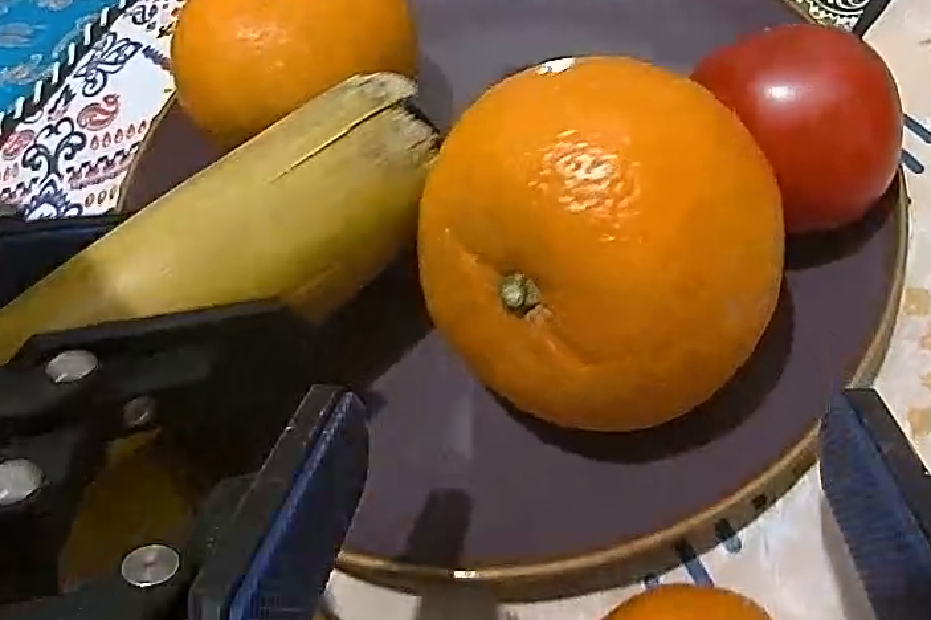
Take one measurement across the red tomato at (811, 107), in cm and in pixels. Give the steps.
Physical size ≈ 4.3 cm
Opposite edges: (765, 30), (873, 208)
Size in the image = √((873 - 765)² + (208 - 30)²) = 208 px
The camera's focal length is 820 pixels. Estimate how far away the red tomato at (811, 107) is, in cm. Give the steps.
Distance from the camera = focal length × physical size / size in the image = 820 × 4.3 / 208 = 17.0 cm
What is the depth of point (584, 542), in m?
0.137
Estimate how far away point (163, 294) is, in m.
0.132
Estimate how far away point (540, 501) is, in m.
0.147
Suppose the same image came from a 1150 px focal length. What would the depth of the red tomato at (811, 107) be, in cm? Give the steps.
Distance from the camera = focal length × physical size / size in the image = 1150 × 4.3 / 208 = 23.8 cm
